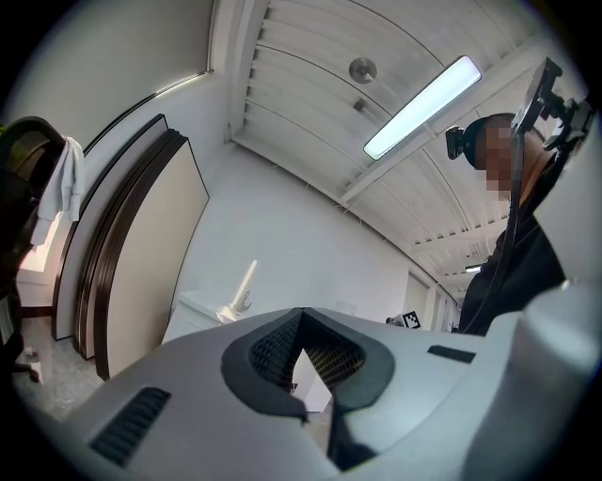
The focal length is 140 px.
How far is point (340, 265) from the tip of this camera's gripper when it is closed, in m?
2.024

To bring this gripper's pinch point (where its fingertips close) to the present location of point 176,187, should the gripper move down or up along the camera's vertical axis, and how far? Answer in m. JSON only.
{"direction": "up", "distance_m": 0.485}

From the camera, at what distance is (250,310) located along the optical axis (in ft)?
4.855

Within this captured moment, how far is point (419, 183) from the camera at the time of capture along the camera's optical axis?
151.3cm

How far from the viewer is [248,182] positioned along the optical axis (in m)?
1.881

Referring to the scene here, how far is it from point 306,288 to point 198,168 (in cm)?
180.9

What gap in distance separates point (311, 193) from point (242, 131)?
154.1cm

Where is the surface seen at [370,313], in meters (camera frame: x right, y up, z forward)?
(1.078, -1.161, 1.994)

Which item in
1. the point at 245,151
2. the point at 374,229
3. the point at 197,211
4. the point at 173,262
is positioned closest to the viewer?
the point at 173,262

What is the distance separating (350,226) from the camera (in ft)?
7.509

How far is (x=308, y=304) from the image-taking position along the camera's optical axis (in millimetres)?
1718

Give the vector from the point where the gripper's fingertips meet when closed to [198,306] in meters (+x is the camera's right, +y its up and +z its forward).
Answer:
(-0.813, -0.465, 0.798)

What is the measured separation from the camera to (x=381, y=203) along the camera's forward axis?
84.12 inches

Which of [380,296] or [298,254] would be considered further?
[380,296]

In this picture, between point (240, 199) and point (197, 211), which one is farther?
point (240, 199)

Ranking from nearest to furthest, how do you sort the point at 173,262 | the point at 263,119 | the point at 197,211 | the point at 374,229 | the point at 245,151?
the point at 173,262 → the point at 197,211 → the point at 263,119 → the point at 245,151 → the point at 374,229

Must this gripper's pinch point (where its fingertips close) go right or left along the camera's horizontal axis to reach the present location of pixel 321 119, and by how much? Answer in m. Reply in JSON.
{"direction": "right", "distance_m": 0.215}

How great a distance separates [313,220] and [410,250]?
2254 millimetres

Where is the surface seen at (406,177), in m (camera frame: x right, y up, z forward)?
(1.370, 0.834, 1.531)

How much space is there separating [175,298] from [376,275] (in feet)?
9.379

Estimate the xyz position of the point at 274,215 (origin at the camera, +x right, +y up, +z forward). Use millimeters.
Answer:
(-379, 337, 1886)

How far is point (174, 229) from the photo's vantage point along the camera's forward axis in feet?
3.416

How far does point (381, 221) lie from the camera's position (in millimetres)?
2366

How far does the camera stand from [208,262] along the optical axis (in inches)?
57.23

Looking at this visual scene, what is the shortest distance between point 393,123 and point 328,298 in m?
2.041

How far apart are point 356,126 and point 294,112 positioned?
2.513ft

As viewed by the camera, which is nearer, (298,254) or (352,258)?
(298,254)
